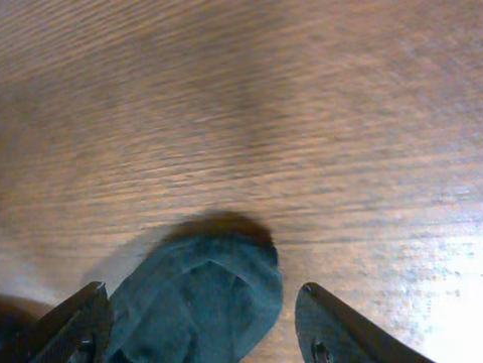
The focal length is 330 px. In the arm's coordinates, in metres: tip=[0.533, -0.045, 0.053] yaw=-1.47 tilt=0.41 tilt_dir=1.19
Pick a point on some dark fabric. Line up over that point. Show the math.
Dark fabric: pixel (197, 301)
Where the gripper would land: (248, 229)
Gap right in the image ≈ -0.024 m
Gap up in the image ≈ -0.041 m
Image right, in the arm's axes = (cos(yaw), sin(yaw)) = (cos(-1.47), sin(-1.47)) = (0.101, -0.995)
Image up, in the arm's axes = (-sin(yaw), cos(yaw)) = (0.995, 0.101)
Move = gap right · image right + gap up · image up = -0.024 · (0.101, -0.995) + (-0.041) · (0.995, 0.101) = (-0.043, 0.020) m
Target = tip + move = (0.533, -0.045) + (-0.043, 0.020) = (0.490, -0.025) m
Distance to move = √((-0.043)² + 0.020²) = 0.047 m
Lined up already (within 0.02 m)? 0.047 ≥ 0.02, so no
